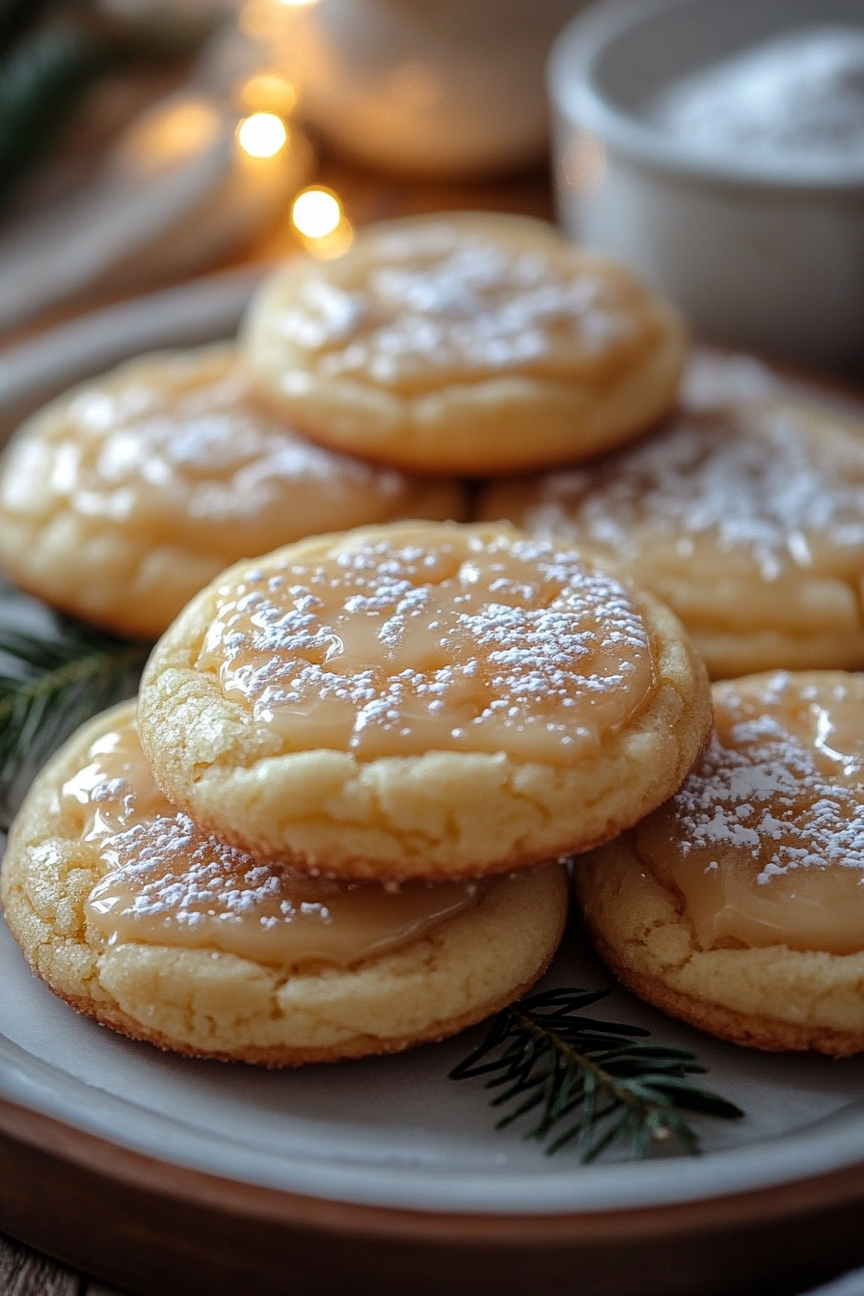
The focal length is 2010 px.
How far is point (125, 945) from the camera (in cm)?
26.3
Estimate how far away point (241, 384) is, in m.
0.368
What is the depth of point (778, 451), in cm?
35.5
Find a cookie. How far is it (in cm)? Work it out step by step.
Location: (422, 705)
Endpoints: (139, 709), (710, 701)
Apparent size = sqrt((710 - 139)^2 + (709 - 701)^2) = 571 px
Actual size ≈ 7.5 cm
Depth = focal length * actual size / apparent size = 2010 * 7.5 / 571 = 26.4 cm
